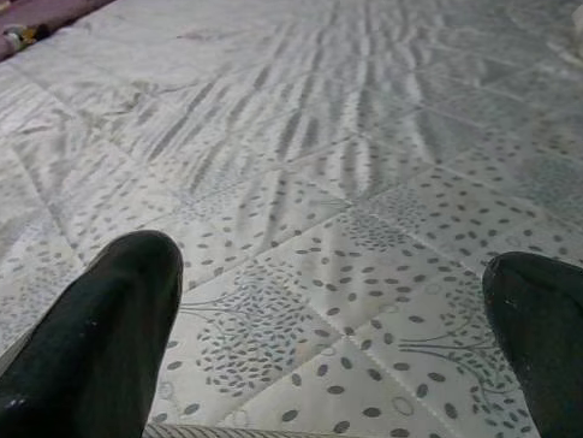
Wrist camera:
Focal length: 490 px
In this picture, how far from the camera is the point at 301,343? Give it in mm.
282 mm.
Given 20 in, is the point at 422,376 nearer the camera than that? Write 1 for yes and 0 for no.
1
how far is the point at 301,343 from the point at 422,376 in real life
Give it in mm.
70 mm.
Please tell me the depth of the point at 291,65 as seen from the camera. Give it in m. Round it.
0.71 m.
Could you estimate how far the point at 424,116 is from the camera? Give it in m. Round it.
0.52 m.
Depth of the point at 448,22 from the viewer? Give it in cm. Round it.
82 cm.
